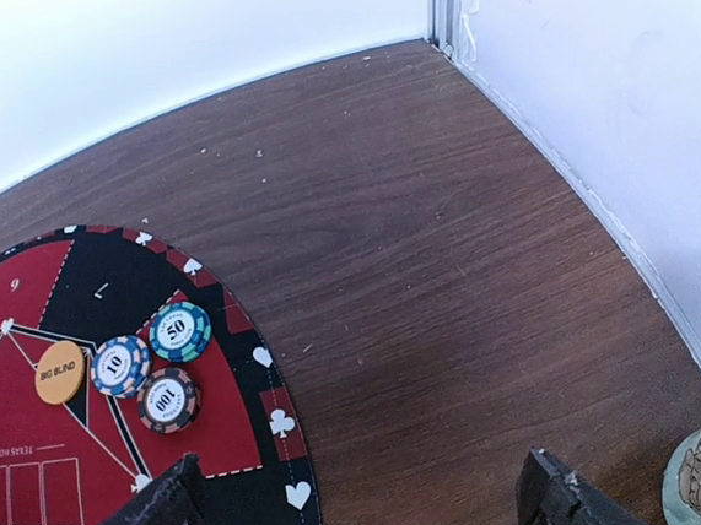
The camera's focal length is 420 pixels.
Find the real distance, not the image one, between the orange Big Blind button at <60, 372> and point <328, 162>. Reply in plain English. Answer: That's roughly 261mm.
Which one is deeper in the image, point <328, 162> or the orange Big Blind button at <60, 372>? Reply in plain English. Answer: I think point <328, 162>.
What's the depth to point <468, 184>? Reply in plain English. Answer: That's 300mm.
Point <354, 191>: less than 600mm from camera? (yes/no) Answer: Yes
the camera and point <663, 10> less than 84mm apart? (yes/no) Answer: No
distance from camera to point <333, 107>? Reply in plain English. Answer: Estimated at 372mm.
Point <17, 280> closer than 700mm to the lens? (yes/no) Answer: Yes
In this picture, how far from the camera is point <443, 173>? Reply in plain English. Answer: About 309mm.
